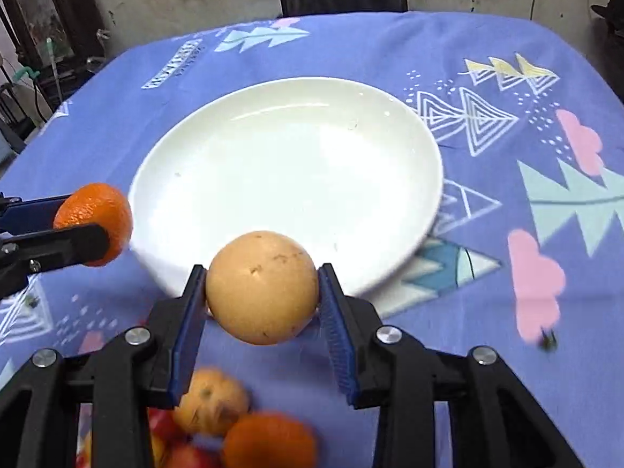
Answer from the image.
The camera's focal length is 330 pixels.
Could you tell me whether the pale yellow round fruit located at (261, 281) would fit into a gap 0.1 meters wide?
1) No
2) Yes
2)
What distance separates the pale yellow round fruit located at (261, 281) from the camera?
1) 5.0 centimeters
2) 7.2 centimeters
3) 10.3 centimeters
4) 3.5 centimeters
3)
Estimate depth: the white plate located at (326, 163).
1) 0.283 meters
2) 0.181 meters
1)
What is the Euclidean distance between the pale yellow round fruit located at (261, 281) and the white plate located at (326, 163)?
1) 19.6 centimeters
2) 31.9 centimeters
1)
